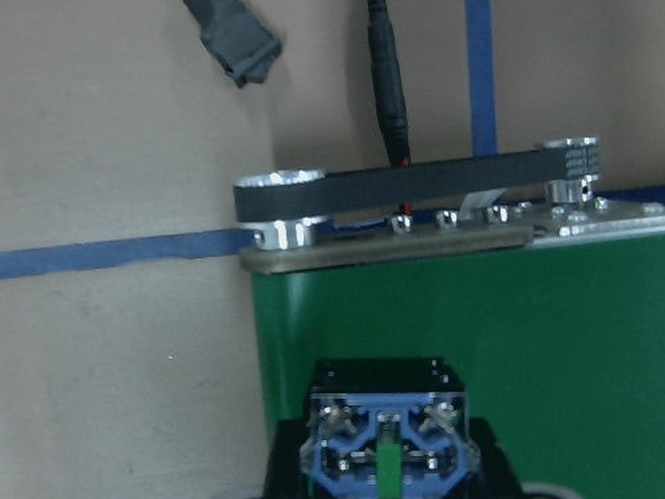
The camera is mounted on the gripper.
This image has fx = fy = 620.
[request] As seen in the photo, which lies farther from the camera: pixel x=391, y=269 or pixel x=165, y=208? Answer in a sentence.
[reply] Between pixel x=391, y=269 and pixel x=165, y=208, the greater distance from the camera belongs to pixel x=165, y=208.
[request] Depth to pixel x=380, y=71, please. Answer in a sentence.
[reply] Pixel x=380, y=71 appears at a camera distance of 227 millimeters.
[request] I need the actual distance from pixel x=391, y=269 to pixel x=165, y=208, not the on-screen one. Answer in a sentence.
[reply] The distance of pixel x=391, y=269 from pixel x=165, y=208 is about 102 millimeters.
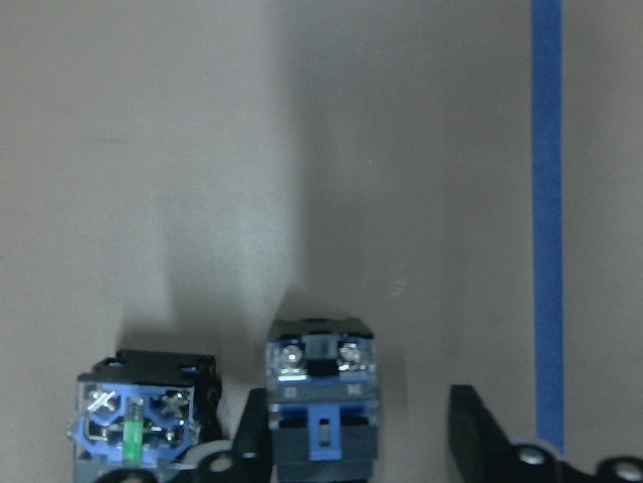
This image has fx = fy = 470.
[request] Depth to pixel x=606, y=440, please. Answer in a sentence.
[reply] Pixel x=606, y=440 appears at a camera distance of 167 millimeters.
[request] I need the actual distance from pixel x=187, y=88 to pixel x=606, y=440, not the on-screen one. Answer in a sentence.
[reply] The distance of pixel x=187, y=88 from pixel x=606, y=440 is about 191 millimeters.
